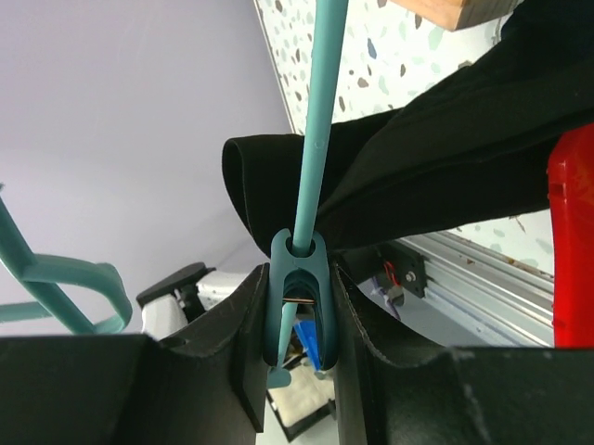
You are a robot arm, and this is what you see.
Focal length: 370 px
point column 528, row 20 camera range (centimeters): 18.1
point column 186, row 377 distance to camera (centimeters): 4.6
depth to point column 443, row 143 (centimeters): 14.2
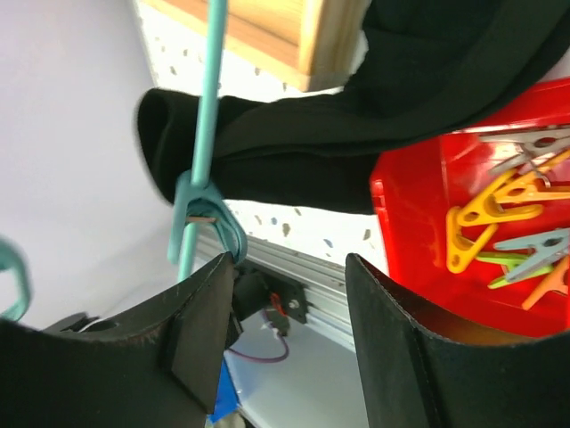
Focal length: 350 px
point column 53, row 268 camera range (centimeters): 62.8
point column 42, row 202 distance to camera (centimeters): 60.2
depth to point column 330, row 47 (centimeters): 27.6
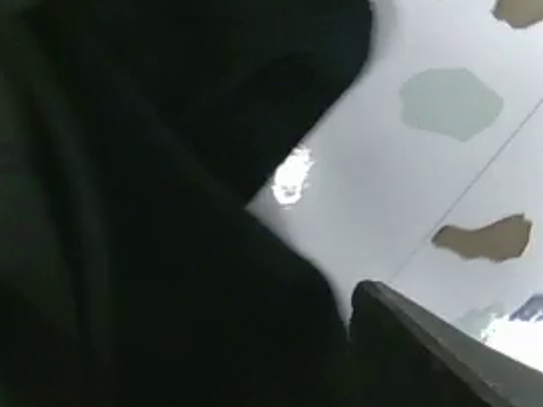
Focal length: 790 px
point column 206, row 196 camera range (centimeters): 16.2
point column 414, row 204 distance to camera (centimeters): 17.3
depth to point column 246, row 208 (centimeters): 17.0
